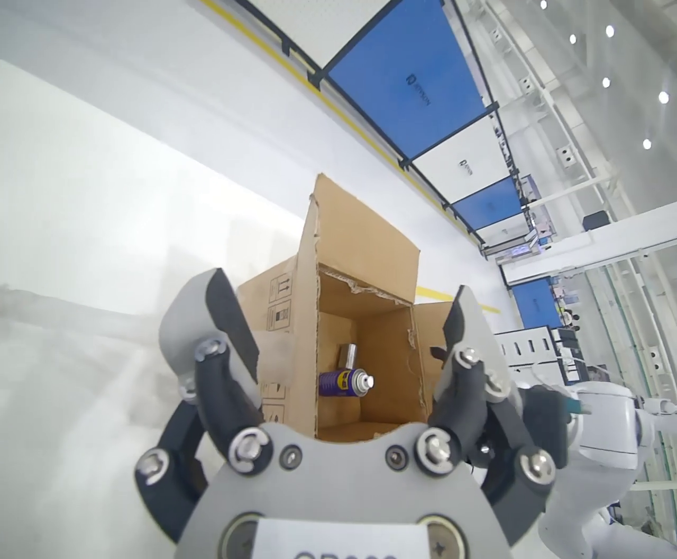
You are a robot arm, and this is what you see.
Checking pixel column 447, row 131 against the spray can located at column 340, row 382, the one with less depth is the spray can located at column 340, row 382.
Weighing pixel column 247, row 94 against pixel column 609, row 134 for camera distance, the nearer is pixel column 247, row 94.
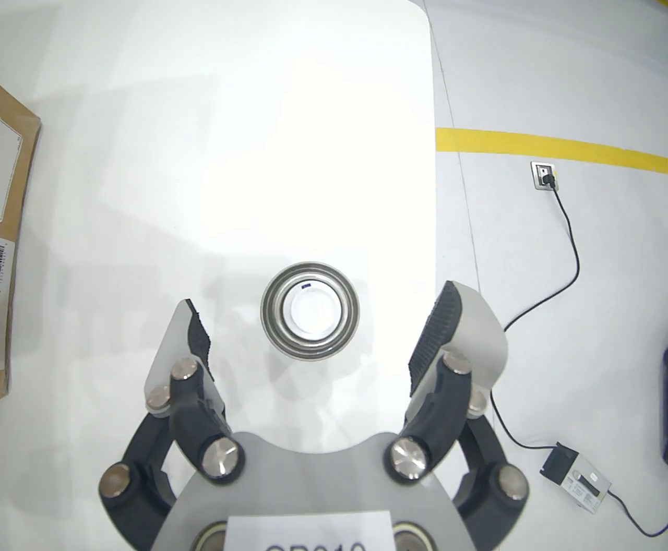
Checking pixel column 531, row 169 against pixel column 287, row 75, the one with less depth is pixel column 287, row 75.
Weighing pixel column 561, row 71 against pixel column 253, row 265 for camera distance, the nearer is pixel column 253, row 265.
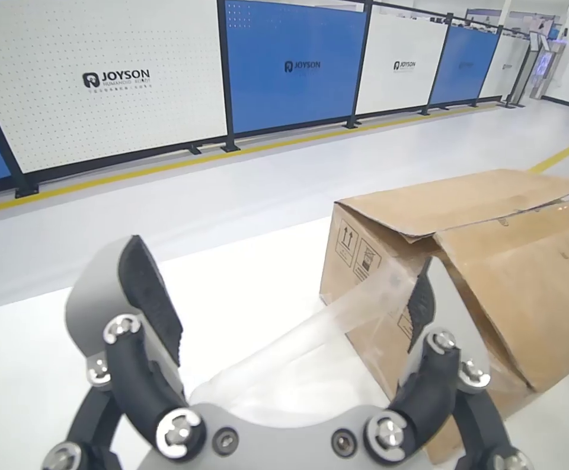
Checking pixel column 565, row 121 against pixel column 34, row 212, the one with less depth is pixel column 34, row 212.
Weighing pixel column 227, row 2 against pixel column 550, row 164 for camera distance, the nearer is pixel column 227, row 2.
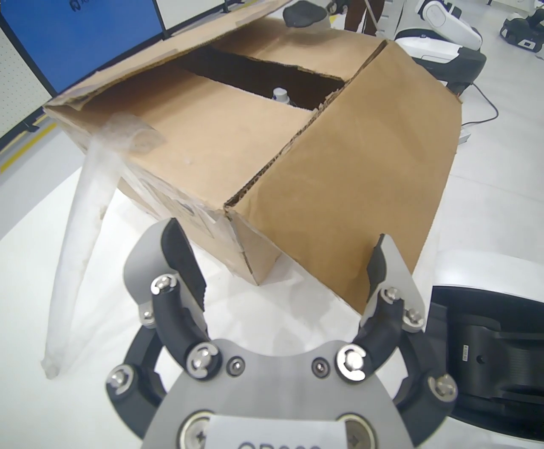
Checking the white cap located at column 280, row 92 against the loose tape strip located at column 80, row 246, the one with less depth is the loose tape strip.
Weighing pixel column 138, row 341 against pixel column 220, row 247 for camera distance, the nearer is pixel column 138, row 341.
